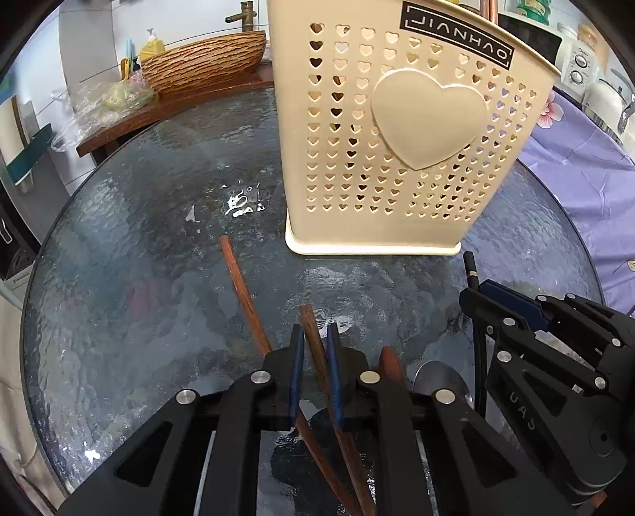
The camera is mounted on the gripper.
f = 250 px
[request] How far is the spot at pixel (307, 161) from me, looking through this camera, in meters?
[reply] 0.108
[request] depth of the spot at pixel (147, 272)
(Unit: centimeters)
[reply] 15.1
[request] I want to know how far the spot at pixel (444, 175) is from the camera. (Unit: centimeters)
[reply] 11.2
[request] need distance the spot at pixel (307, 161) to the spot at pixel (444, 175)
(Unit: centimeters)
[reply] 7.2
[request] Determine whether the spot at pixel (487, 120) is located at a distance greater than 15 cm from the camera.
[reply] Nope.
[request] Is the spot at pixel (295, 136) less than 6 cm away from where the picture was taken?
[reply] Nope.
